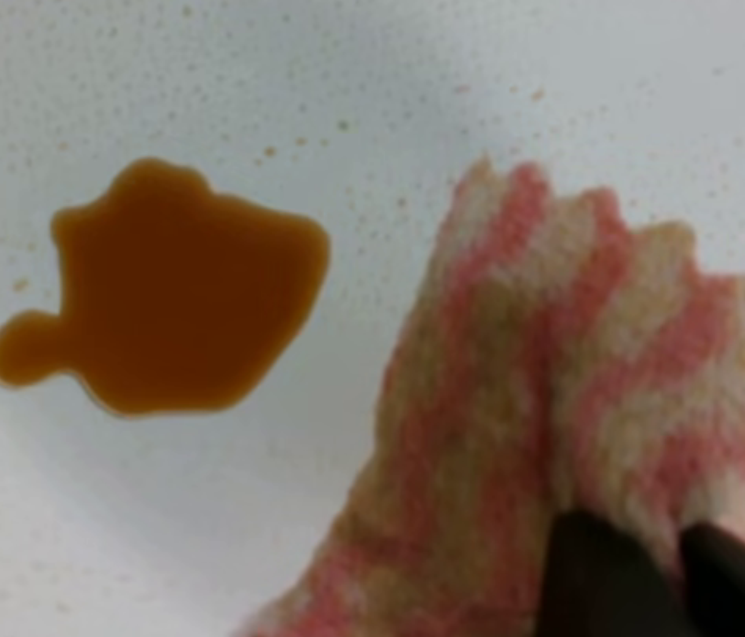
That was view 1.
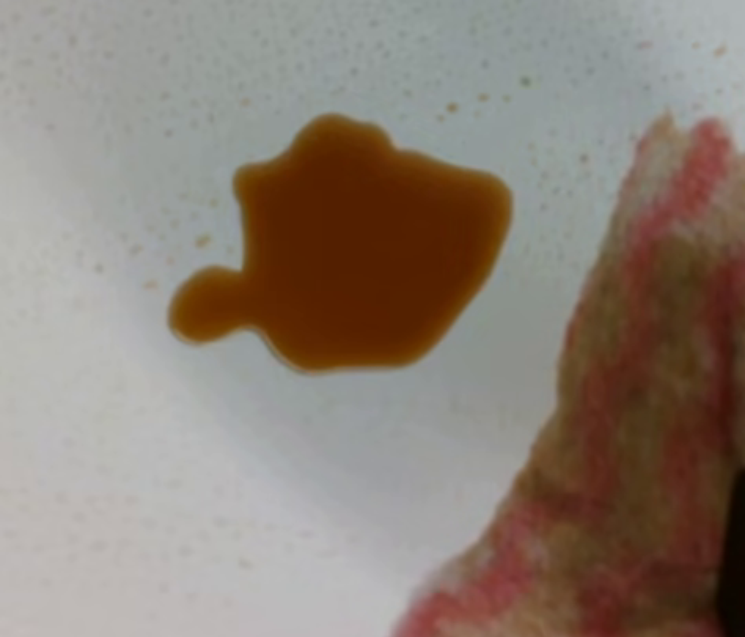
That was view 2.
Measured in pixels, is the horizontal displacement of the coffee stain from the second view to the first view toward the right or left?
left
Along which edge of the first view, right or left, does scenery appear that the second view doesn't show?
right
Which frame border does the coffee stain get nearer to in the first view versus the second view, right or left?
left
